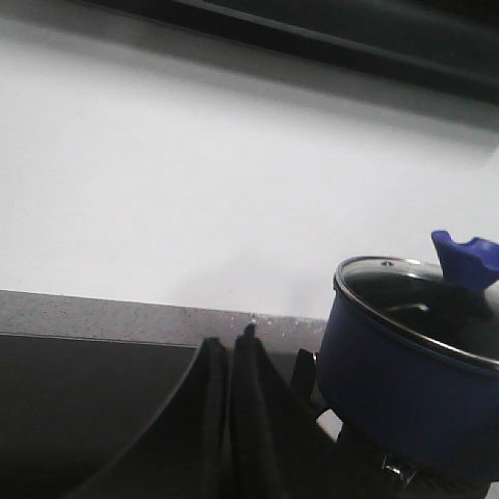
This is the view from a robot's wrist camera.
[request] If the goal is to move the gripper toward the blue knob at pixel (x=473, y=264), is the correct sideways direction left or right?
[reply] right
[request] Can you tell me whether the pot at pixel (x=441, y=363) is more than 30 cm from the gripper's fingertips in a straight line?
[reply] No
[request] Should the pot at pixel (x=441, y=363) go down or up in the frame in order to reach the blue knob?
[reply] up
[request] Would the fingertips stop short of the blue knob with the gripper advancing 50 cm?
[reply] No
